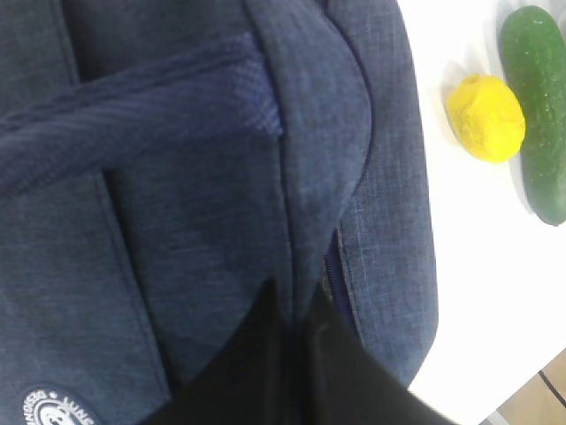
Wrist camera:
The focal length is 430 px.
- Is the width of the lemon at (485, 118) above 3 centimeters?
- yes
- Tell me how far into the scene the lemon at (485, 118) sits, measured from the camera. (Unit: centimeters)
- 30.2 centimeters, roughly.
